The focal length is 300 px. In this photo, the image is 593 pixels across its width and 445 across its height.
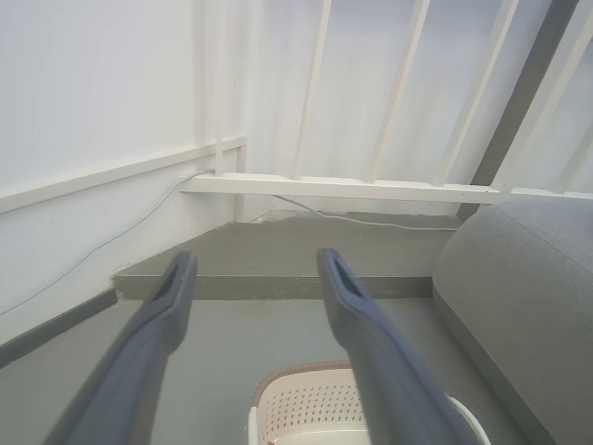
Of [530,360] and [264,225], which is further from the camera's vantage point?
[264,225]

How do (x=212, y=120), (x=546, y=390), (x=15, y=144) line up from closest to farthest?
(x=15, y=144), (x=546, y=390), (x=212, y=120)

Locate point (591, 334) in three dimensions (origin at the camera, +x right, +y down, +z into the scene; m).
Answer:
(0.396, 0.150, 0.433)

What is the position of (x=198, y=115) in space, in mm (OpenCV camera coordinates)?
(-222, -243, 659)

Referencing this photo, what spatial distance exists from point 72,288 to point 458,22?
3.945 feet

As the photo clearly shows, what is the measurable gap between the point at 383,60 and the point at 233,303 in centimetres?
81.6

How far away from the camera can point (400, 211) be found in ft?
3.689

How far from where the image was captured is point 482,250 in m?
0.623

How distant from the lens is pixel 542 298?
0.502m

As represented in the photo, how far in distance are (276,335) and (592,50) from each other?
3.856 feet

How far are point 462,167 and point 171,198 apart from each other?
1.013 m

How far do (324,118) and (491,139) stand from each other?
0.601m

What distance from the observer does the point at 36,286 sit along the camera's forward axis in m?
0.500

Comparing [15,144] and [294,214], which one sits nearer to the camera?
[15,144]

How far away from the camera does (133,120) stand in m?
0.532

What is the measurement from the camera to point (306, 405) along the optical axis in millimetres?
481

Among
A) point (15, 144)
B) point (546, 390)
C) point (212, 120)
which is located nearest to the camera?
point (15, 144)

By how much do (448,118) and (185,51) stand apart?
2.822ft

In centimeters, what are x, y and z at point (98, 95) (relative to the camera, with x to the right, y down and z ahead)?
(-33.1, -21.4, 46.2)

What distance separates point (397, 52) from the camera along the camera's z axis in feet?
2.969

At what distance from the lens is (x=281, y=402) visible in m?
0.458

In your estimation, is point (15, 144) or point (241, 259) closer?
point (15, 144)

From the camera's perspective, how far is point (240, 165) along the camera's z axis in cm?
85.0
